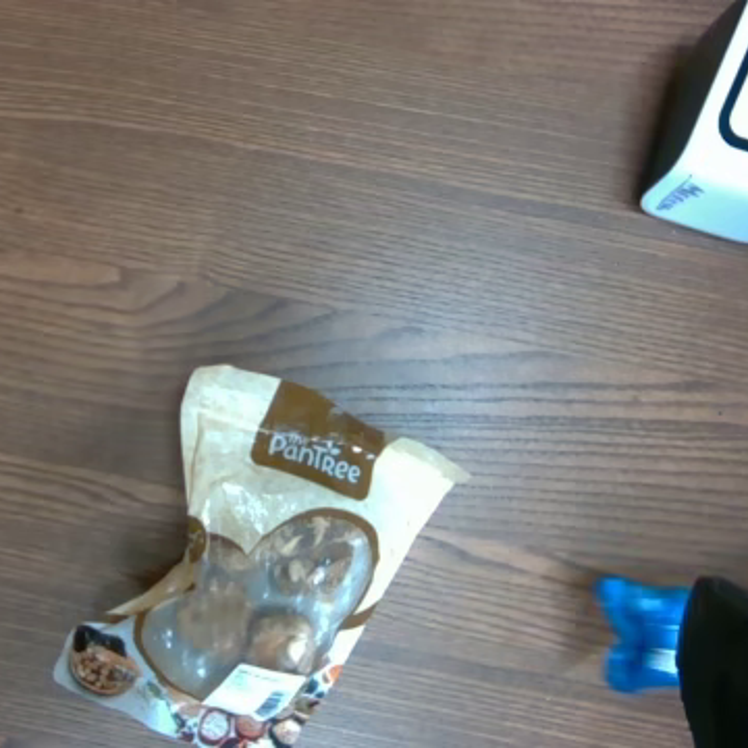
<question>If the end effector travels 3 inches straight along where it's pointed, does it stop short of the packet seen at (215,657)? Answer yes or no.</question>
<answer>Yes.</answer>
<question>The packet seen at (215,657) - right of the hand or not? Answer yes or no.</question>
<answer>No.</answer>
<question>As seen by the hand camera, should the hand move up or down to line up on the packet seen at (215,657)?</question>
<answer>Down.</answer>
